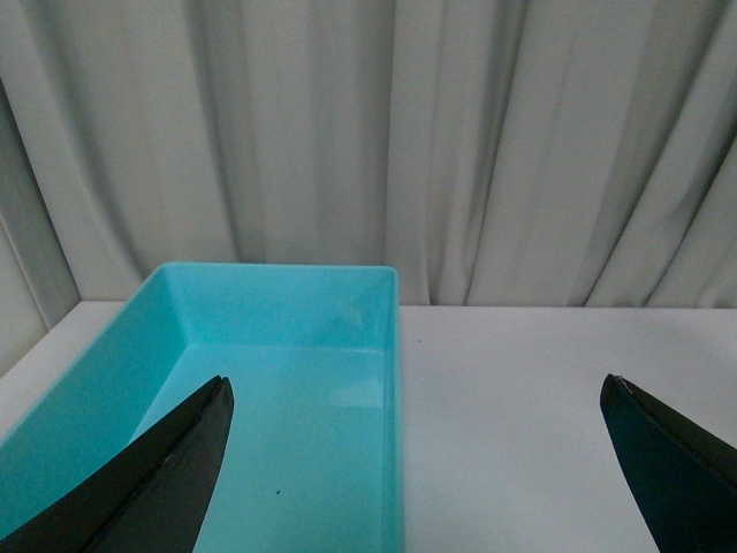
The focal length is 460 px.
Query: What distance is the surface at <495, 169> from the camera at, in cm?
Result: 46.7 centimetres
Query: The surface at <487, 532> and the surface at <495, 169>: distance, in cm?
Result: 32.9 centimetres
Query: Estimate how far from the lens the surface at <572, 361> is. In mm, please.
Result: 495 millimetres
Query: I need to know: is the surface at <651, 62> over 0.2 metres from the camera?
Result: yep
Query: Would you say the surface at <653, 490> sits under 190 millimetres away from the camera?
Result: yep
